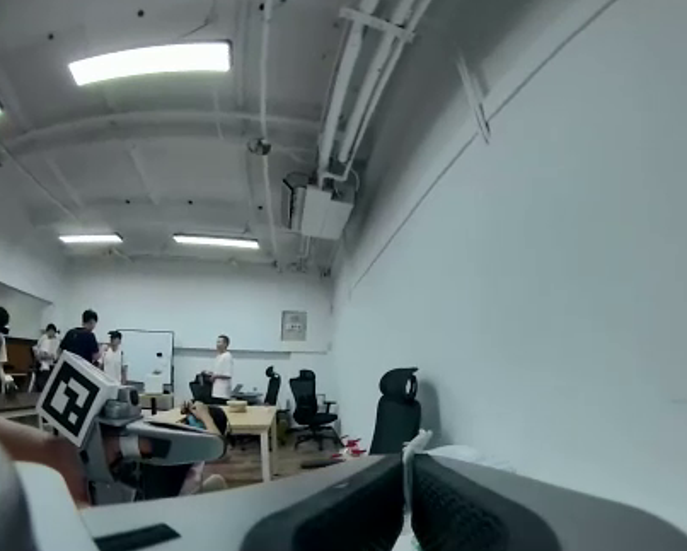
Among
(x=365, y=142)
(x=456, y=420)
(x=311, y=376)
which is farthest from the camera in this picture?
(x=311, y=376)

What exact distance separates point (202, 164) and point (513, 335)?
406.4 centimetres

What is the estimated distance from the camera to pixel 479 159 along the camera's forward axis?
40.42 inches

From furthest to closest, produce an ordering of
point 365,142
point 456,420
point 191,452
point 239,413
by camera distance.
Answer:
point 365,142 > point 239,413 > point 456,420 > point 191,452

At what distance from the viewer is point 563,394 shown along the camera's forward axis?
0.46m

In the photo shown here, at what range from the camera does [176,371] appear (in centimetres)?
452.1

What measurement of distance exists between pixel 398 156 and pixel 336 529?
2.56 metres

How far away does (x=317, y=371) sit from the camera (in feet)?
16.50

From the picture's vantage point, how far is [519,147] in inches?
30.61

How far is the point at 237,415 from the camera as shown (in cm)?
218.0

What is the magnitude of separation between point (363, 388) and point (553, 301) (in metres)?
2.22

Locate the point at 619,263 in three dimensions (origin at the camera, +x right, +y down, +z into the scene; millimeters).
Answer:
(614, -62, 380)

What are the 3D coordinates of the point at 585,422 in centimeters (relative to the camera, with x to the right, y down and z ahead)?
(57.0, 33.9, 37.1)

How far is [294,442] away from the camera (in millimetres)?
3695

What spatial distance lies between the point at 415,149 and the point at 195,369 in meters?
5.10

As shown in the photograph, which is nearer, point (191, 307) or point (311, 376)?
point (311, 376)

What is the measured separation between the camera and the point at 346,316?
371.1 centimetres

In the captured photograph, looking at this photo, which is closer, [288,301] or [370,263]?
[370,263]

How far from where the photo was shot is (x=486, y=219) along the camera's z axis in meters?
0.93

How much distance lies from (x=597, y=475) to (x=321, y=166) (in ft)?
9.18

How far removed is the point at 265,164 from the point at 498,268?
247.8 cm

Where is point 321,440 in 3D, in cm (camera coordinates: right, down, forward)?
(-47.1, 261.0, 366.1)

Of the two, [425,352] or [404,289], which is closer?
[425,352]
